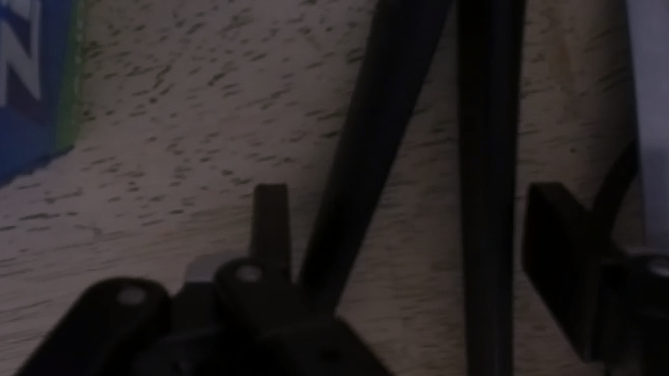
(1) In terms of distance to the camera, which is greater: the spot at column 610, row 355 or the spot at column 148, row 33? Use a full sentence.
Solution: Of the two, the spot at column 610, row 355 and the spot at column 148, row 33, the farther is the spot at column 148, row 33.
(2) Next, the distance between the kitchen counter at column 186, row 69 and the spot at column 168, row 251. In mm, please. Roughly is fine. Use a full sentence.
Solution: From the kitchen counter at column 186, row 69 to the spot at column 168, row 251 it is 42 mm.
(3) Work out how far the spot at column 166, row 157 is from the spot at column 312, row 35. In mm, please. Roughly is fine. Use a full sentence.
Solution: A string stretched from the spot at column 166, row 157 to the spot at column 312, row 35 would measure 43 mm.
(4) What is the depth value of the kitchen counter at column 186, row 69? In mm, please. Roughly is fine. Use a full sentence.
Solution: Seen from the camera, the kitchen counter at column 186, row 69 lies at a depth of 166 mm.
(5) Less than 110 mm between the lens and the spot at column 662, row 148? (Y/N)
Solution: N.
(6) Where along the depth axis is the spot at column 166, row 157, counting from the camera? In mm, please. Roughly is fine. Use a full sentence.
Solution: The camera is separated from the spot at column 166, row 157 by 169 mm.
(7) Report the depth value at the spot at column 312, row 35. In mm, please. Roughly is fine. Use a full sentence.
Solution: Along the camera's viewing axis, the spot at column 312, row 35 is 169 mm out.
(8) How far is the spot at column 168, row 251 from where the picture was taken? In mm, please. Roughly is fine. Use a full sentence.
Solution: From the viewpoint of this photo, the spot at column 168, row 251 is 172 mm away.
